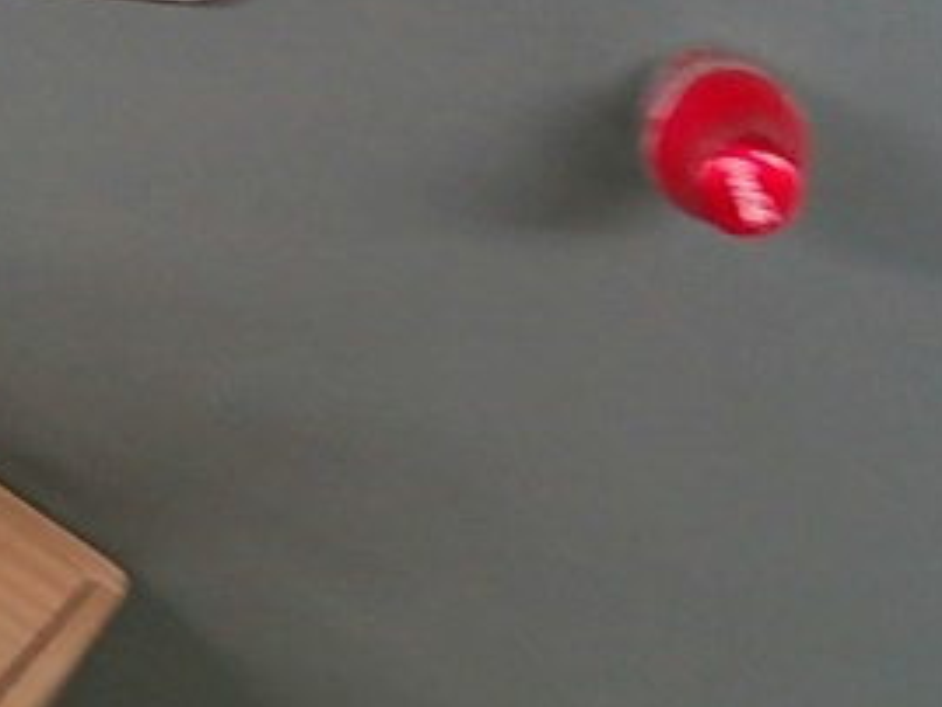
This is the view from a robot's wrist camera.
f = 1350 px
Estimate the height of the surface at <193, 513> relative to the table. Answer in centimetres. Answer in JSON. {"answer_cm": 0.0}
